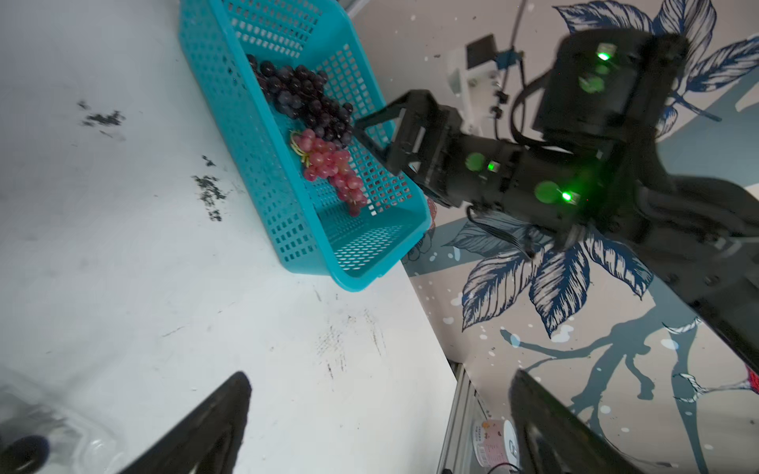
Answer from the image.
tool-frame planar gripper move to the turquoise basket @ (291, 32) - 12.5 cm to the left, then 15.5 cm up
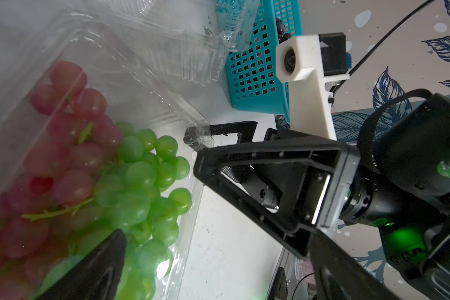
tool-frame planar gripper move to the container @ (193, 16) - 3.4 cm to the left, then 10.2 cm up
